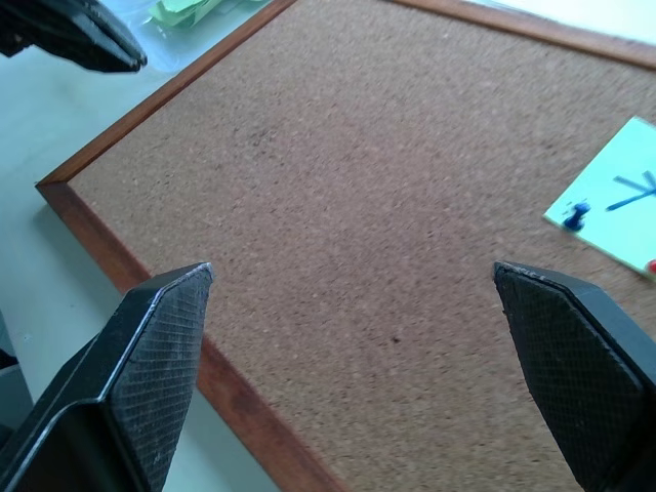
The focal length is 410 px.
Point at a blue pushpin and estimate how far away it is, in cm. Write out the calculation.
Location: (575, 222)
Opposite edges: (569, 229), (587, 204)
Span in pixels = sqrt((587 - 569)^2 + (229 - 204)^2) = 31 px
Real span: about 1.4 cm
Distance from the camera = focal length * real span / span in pixels = 410 * 1.4 / 31 = 18.5 cm
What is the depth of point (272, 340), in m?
0.18
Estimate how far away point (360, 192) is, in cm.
21.8
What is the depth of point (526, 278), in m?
0.09
